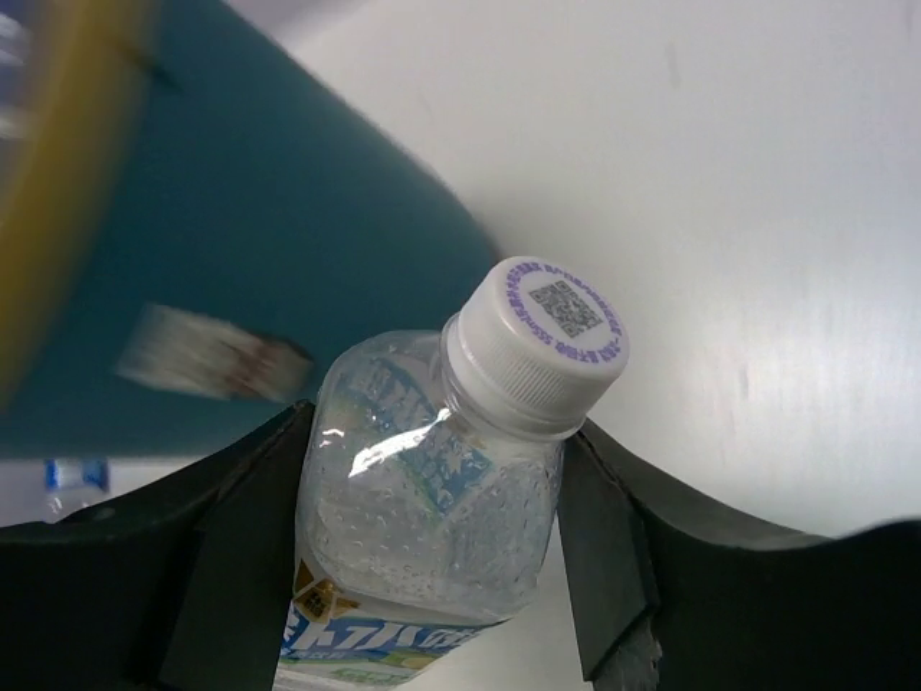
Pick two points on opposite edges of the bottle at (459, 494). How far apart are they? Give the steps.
Real size ≈ 5.5 cm
Edge pixels: (311, 435), (549, 530)
Size in the image = √((549 - 311)² + (530 - 435)²) = 256 px
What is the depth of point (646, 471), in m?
0.097
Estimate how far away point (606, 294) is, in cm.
35.0
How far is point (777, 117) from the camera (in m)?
0.313
